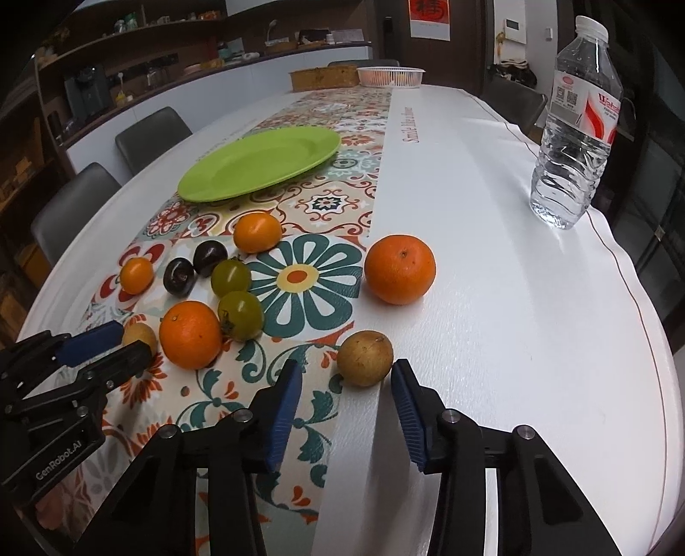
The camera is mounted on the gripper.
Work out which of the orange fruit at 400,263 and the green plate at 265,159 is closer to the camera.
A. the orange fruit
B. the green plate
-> A
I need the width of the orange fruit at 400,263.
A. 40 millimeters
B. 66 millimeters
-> A
